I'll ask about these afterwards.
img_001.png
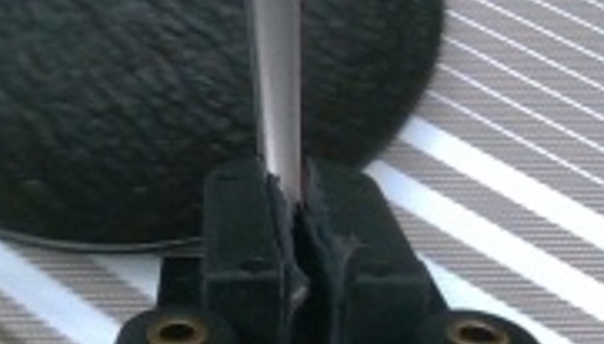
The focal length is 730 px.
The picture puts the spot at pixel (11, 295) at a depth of 195 mm.
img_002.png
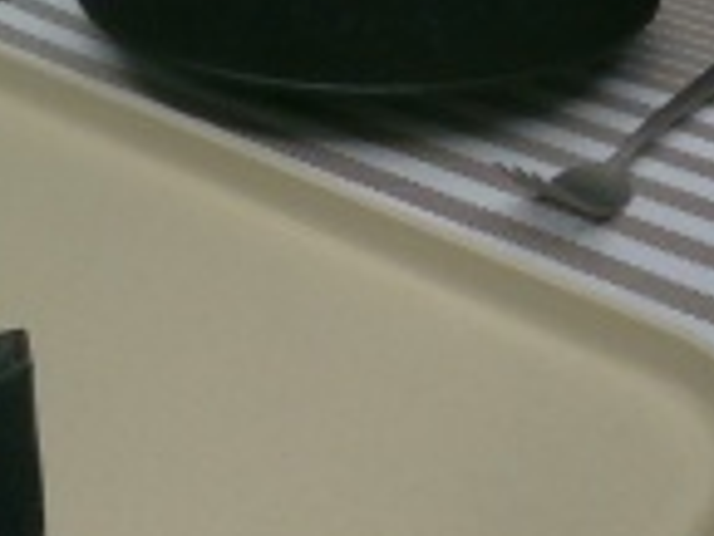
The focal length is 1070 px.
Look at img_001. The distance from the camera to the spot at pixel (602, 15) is 289 mm.
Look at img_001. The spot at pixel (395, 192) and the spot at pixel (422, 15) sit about 59 mm from each other.
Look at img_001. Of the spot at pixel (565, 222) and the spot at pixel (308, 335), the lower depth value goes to the spot at pixel (308, 335).
